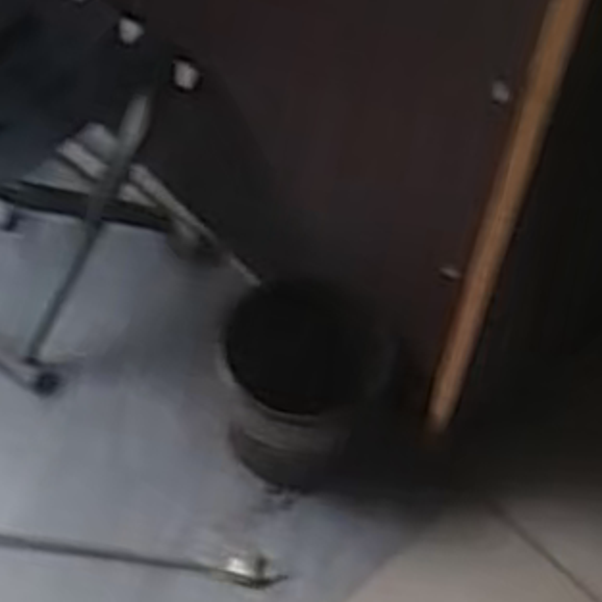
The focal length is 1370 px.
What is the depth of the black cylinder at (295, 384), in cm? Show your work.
Opposite edges: (305, 278), (305, 491)
Actual size ≈ 21.4 cm
Apparent size = 491 − 278 = 213 px
Distance from the camera = focal length × actual size / apparent size = 1370 × 21.4 / 213 = 137.6 cm
